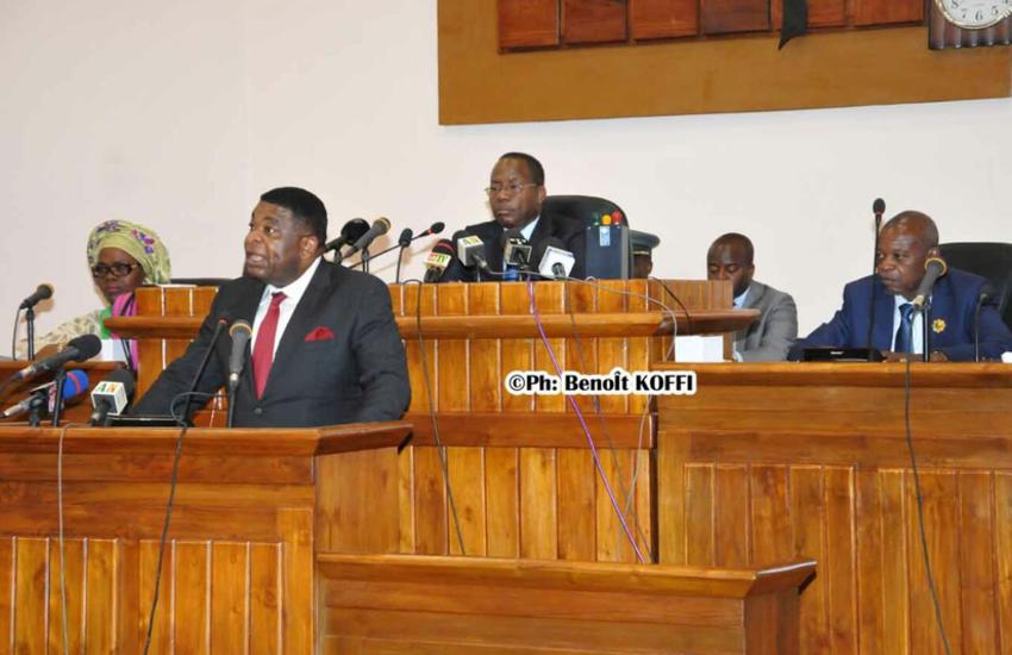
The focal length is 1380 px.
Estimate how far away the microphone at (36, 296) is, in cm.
552.3
